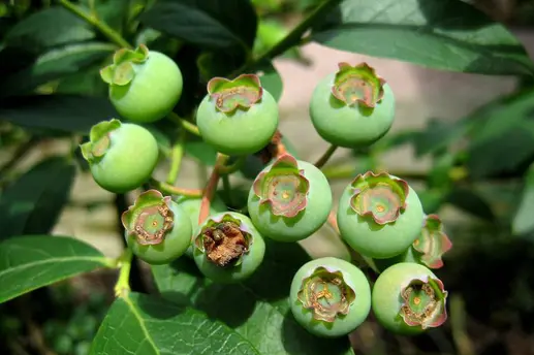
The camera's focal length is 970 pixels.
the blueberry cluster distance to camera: 12.0 centimetres
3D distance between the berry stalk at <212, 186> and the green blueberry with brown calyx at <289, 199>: 1.7 centimetres
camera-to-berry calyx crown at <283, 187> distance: 12.1 centimetres
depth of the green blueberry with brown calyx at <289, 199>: 12.0 centimetres
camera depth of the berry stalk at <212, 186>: 13.3 centimetres
